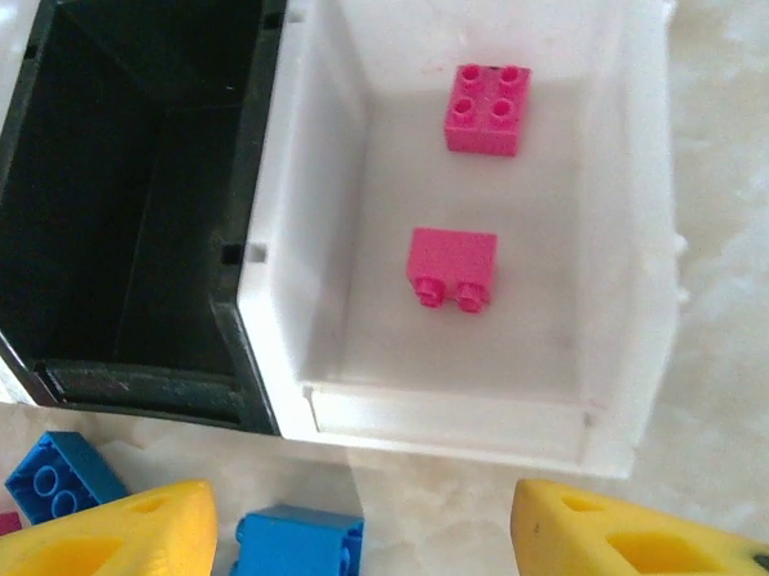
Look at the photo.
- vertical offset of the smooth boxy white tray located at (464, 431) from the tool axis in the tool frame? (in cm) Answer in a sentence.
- For the arm to point straight at the smooth boxy white tray located at (464, 431), its up/down shift in the gripper frame is 3.8 centimetres down.
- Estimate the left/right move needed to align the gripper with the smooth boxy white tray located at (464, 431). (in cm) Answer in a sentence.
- Centering the tool tip on the smooth boxy white tray located at (464, 431) calls for a sideways translation of 3.5 centimetres to the right.
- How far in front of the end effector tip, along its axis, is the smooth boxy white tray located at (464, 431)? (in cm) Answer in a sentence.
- The forward offset of the smooth boxy white tray located at (464, 431) from the gripper's fingertips along the approach axis is 6.8 centimetres.
